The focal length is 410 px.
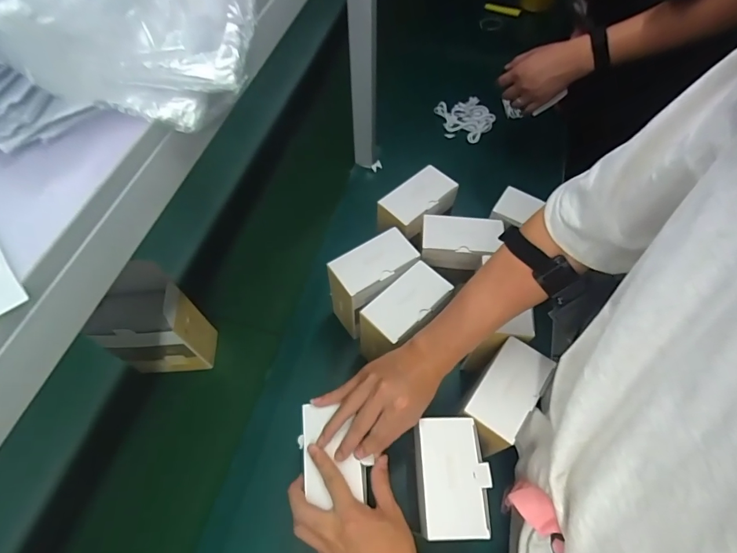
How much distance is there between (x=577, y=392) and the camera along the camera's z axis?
0.32m

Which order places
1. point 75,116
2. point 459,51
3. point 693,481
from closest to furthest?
point 693,481 < point 75,116 < point 459,51

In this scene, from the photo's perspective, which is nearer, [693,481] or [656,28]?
[693,481]

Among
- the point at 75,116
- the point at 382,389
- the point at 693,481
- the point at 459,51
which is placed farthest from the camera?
the point at 459,51

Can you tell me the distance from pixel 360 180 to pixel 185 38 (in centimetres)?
60.8

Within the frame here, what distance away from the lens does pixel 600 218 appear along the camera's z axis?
0.35 m

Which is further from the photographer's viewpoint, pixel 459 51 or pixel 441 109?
pixel 459 51

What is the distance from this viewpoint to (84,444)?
591mm

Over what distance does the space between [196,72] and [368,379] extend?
1.074 feet

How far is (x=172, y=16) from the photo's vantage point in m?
0.29

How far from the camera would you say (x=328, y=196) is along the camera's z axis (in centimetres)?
86.1

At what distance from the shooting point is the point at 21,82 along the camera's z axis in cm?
26.6

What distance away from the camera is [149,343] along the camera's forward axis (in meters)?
0.57

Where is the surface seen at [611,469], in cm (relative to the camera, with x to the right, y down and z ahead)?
(17.2, 13.6, 29.0)

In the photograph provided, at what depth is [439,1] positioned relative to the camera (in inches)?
51.16

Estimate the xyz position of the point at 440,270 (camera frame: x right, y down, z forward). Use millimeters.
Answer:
(110, -9, 633)

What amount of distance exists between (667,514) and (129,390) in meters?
0.68

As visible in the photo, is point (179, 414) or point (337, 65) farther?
point (337, 65)

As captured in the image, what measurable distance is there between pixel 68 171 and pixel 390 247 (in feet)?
1.29

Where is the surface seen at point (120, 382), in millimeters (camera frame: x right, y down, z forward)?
(-385, 164, 635)

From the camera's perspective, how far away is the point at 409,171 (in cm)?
90.4

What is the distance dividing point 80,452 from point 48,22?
22.69 inches

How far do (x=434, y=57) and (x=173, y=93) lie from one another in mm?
1000
